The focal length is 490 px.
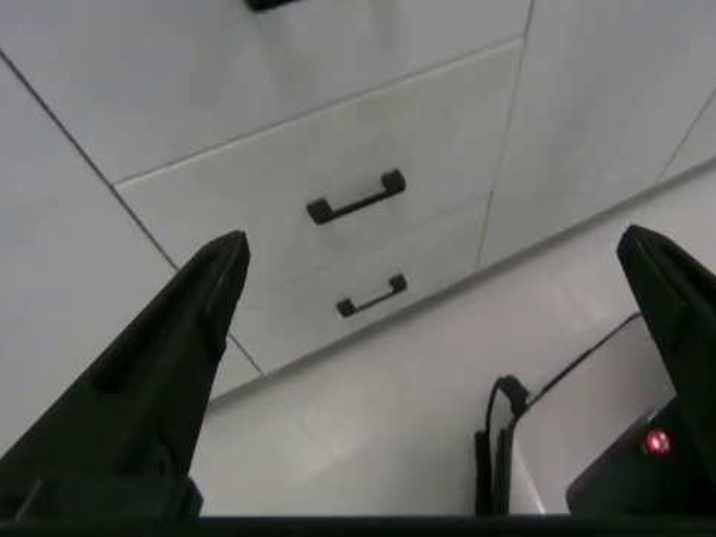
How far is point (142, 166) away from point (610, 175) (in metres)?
0.660

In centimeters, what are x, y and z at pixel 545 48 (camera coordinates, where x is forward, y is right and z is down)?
(47.4, 18.6, -21.8)

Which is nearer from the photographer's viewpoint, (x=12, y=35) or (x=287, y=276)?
(x=12, y=35)

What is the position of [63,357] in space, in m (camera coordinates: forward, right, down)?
(0.508, -0.288, 0.088)

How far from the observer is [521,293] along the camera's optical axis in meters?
0.902

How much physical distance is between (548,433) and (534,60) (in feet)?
1.353

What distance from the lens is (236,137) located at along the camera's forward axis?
40.4cm

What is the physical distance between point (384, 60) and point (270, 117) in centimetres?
10.4

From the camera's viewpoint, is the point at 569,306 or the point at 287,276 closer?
the point at 287,276

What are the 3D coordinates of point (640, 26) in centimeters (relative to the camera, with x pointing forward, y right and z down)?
(51.2, 30.9, -26.6)

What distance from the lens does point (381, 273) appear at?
0.653m

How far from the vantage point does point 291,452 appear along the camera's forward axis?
785 mm

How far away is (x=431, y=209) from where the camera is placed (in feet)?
1.948

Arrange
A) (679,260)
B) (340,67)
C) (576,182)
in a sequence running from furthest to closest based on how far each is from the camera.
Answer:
1. (576,182)
2. (340,67)
3. (679,260)

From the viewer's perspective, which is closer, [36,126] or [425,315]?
[36,126]

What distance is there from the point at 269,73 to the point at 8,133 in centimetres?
17.1

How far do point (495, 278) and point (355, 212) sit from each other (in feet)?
1.567

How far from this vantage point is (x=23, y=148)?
344 millimetres

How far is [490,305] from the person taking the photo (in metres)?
0.895

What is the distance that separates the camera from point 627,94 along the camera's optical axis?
0.598m

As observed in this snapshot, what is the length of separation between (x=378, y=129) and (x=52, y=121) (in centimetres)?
25.1

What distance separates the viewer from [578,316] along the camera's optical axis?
864mm

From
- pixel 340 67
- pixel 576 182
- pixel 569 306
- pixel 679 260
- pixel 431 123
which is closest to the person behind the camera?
pixel 679 260
